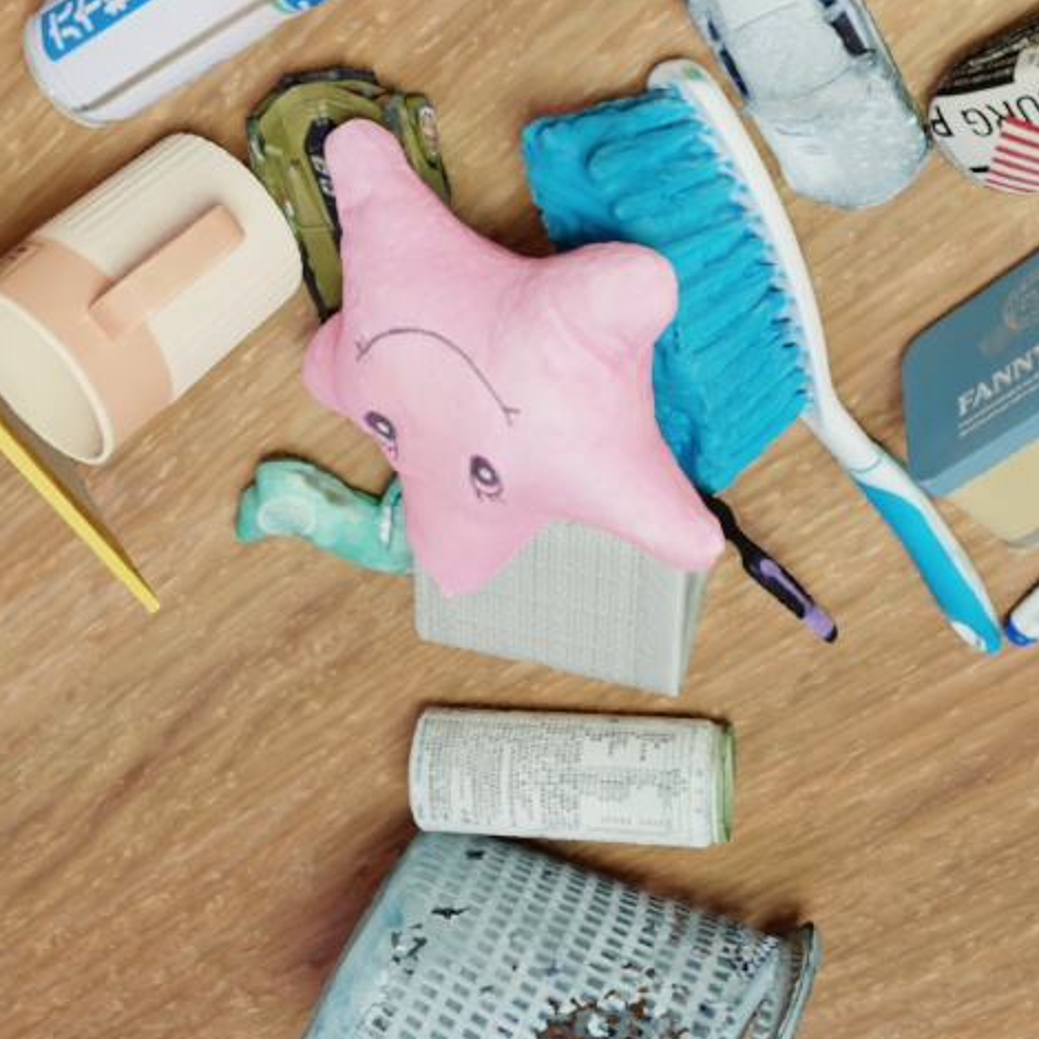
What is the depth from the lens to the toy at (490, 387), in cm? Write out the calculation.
Edge pixels: (337, 127), (706, 570)
Real size parallel to the image plane ~ 20.8 cm
Size in the image = sqrt((706 - 337)**2 + (570 - 127)**2) = 577 px
Focal length ~ 2030 px
Depth = focal length * real size / size in the image = 2030 * 20.8 / 577 = 73.2 cm
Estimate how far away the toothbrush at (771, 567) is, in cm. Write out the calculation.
Edge pixels: (702, 496), (836, 639)
Real size parallel to the image plane ~ 7.9 cm
Size in the image = sqrt((836 - 702)**2 + (639 - 496)**2) = 196 px
Depth = focal length * real size / size in the image = 2030 * 7.9 / 196 = 81.8 cm
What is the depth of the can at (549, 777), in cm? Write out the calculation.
Edge pixels: (408, 767), (733, 784)
Real size parallel to the image plane ~ 15.1 cm
Size in the image = sqrt((733 - 408)**2 + (784 - 767)**2) = 325 px
Depth = focal length * real size / size in the image = 2030 * 15.1 / 325 = 94.3 cm
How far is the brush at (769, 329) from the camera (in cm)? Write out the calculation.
Edge pixels: (672, 60), (978, 651)
Real size parallel to the image plane ~ 25.7 cm
Size in the image = sqrt((978 - 672)**2 + (651 - 60)**2) = 666 px
Depth = focal length * real size / size in the image = 2030 * 25.7 / 666 = 78.3 cm
